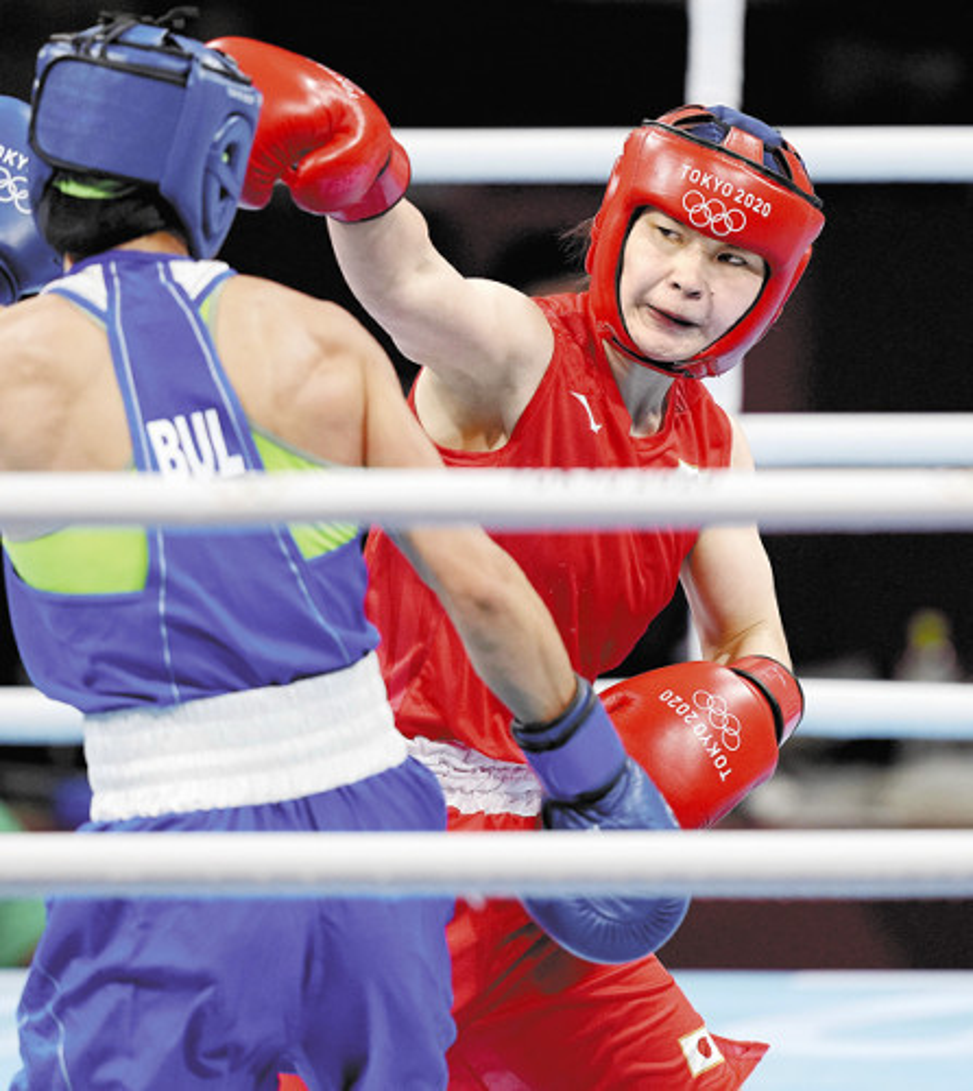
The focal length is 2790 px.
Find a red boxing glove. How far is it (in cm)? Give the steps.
Location: (317, 136)
Edges: (227, 38), (382, 210)
Span in pixels = √((382 - 227)² + (210 - 38)²) = 232 px
Physical span ≈ 22.5 cm
Depth = focal length · physical span / span in pixels = 2790 · 22.5 / 232 = 270.6 cm
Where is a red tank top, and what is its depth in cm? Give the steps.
Location: (555, 566)
Edges: (411, 736), (677, 382)
Span in pixels = √((677 - 411)² + (736 - 382)²) = 443 px
Physical span ≈ 46.2 cm
Depth = focal length · physical span / span in pixels = 2790 · 46.2 / 443 = 291.0 cm
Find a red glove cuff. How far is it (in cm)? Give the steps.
Location: (775, 690)
Edges: (751, 655), (795, 729)
Span in pixels = √((795 - 751)² + (729 - 655)²) = 86 px
Physical span ≈ 9.0 cm
Depth = focal length · physical span / span in pixels = 2790 · 9.0 / 86 = 292.0 cm
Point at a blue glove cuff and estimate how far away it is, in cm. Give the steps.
Location: (574, 749)
Edges: (570, 801), (581, 679)
Span in pixels = √((581 - 570)² + (801 - 679)²) = 122 px
Physical span ≈ 10.8 cm
Depth = focal length · physical span / span in pixels = 2790 · 10.8 / 122 = 247.0 cm
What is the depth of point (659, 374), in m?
3.00
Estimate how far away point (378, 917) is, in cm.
234.6
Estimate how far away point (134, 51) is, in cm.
238.8
